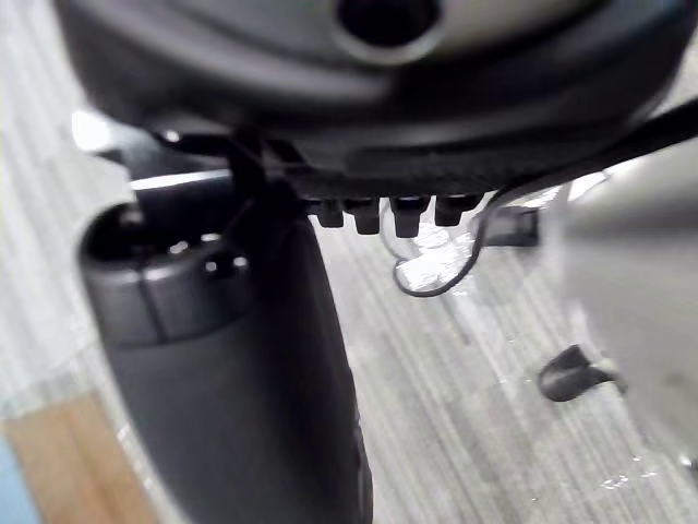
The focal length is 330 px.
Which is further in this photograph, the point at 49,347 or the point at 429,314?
the point at 49,347

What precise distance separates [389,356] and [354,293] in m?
0.158

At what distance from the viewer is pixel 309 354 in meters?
0.065

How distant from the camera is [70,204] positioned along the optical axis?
2.854ft

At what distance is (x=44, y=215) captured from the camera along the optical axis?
0.891 meters

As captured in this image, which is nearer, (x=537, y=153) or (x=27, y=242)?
(x=537, y=153)

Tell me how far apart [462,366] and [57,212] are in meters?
1.098

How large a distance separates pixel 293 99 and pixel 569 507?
0.927 m

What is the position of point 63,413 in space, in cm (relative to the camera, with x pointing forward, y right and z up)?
(87.5, -77.8, -38.7)

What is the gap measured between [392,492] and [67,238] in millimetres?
1050

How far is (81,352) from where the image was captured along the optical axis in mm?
922

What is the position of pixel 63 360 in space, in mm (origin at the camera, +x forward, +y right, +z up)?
(926, -819, -261)

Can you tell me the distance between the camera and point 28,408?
821 millimetres

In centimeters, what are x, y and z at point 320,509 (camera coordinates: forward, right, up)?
(7.1, -0.8, -5.1)

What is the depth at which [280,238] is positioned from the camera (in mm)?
61

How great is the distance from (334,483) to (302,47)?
0.082 m

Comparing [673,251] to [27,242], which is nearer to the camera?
[673,251]

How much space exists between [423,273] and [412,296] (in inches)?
2.16

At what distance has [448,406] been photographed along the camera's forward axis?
27.88 inches

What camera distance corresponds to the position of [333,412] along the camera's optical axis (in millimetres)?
74

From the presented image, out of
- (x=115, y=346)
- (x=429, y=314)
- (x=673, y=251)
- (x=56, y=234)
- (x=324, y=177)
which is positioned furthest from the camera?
(x=56, y=234)

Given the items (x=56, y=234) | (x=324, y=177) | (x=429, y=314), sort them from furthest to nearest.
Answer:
1. (x=56, y=234)
2. (x=429, y=314)
3. (x=324, y=177)

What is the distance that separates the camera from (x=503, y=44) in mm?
49
